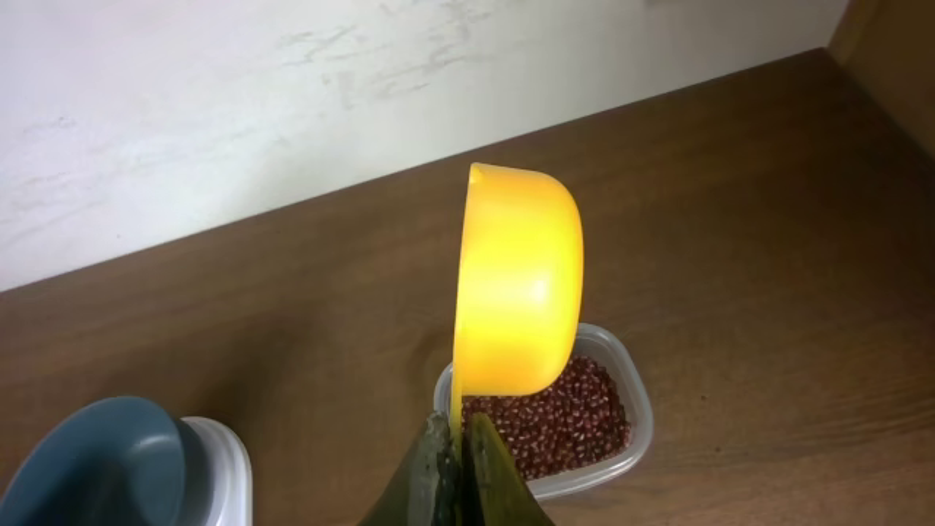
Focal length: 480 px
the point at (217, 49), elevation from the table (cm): 21.9
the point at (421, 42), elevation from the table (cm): 16.4
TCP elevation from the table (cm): 35.0
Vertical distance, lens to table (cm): 44.7
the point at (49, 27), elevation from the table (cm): 27.6
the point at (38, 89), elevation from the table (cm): 23.3
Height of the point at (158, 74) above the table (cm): 21.3
